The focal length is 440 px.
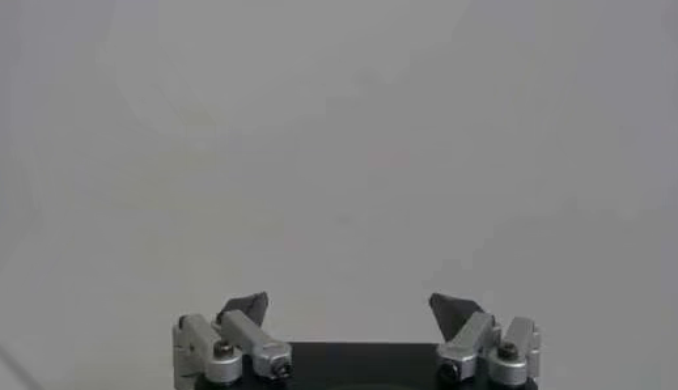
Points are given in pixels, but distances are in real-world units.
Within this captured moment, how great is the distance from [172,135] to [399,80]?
11.26 inches

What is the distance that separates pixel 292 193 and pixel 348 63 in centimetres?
12.9

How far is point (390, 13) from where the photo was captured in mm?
361

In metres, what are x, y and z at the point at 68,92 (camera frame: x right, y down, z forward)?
(-0.377, -0.143, 0.597)

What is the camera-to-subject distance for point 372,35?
14.55 inches

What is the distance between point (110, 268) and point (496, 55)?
1.747ft

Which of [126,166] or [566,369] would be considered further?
[126,166]

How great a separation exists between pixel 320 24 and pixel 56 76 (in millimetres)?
439

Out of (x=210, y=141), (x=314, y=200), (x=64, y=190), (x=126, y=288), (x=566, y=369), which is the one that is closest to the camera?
(x=566, y=369)

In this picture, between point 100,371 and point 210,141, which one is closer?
point 210,141

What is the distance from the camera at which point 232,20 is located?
1.484 feet

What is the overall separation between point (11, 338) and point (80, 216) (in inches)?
11.31

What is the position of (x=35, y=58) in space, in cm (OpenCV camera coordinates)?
(-44.7, -20.1, 63.0)

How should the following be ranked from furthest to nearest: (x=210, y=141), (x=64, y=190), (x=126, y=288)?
1. (x=64, y=190)
2. (x=126, y=288)
3. (x=210, y=141)

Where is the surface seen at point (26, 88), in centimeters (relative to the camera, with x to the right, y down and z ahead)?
(-47.3, -16.1, 64.6)

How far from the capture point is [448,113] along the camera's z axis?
33.9 centimetres

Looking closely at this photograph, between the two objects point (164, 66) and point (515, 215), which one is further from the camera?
point (164, 66)

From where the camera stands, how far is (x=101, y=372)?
60.1 cm

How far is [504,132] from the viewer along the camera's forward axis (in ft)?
1.056

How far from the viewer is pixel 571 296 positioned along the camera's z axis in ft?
0.994

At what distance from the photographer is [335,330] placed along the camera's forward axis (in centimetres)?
39.6

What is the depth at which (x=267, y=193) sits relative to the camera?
0.430 metres

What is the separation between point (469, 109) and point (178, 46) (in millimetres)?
343
